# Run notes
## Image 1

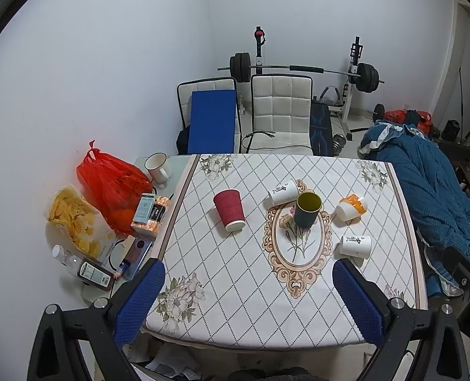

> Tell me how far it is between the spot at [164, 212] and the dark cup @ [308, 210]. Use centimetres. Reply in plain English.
47.2 cm
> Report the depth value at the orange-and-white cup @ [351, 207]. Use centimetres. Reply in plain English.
The camera is 56.3 cm from the orange-and-white cup @ [351, 207].
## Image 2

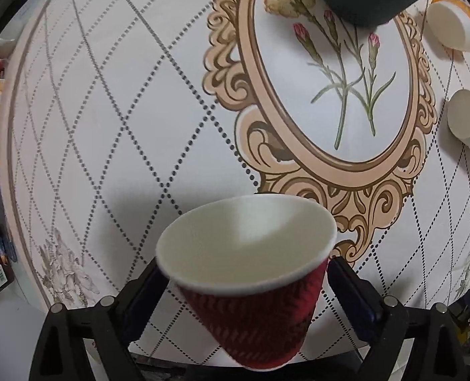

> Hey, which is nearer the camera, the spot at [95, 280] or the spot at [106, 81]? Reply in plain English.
Going with the spot at [106, 81].
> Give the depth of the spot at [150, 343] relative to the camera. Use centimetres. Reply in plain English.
Roughly 18.3 cm.
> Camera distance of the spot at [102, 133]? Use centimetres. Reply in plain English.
Maybe 14.1 cm.
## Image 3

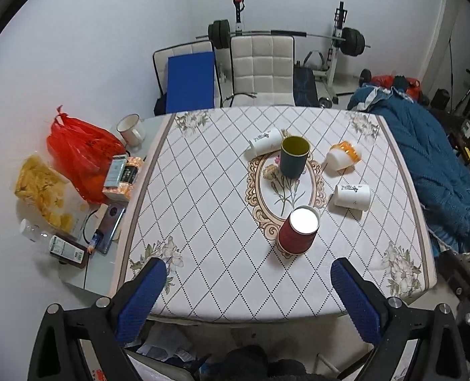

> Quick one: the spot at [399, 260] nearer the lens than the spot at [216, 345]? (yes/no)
yes
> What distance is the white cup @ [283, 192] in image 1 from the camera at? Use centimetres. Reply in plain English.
I'd say 63.9 cm.
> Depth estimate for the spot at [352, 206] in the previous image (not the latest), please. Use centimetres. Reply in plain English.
It's about 14.0 cm away.
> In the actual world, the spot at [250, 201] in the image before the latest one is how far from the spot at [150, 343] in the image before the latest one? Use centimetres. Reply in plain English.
Straight line: 21.7 cm.
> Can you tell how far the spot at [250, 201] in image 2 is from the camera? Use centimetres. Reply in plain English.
Maybe 13.9 cm.
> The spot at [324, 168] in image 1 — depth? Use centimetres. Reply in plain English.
76.2 cm or so.
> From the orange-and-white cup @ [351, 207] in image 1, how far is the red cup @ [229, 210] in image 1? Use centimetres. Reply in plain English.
It comes to 38.1 cm.
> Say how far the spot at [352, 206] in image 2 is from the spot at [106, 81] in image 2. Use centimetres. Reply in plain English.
Somewhere around 22.8 cm.
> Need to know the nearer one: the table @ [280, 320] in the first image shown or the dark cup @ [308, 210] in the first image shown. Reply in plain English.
The table is closer to the camera.
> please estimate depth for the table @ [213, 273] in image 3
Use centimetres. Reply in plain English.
The camera is 44.9 cm from the table @ [213, 273] in image 3.
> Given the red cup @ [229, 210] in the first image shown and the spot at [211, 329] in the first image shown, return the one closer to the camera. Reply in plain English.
I'd say the spot at [211, 329] in the first image shown.
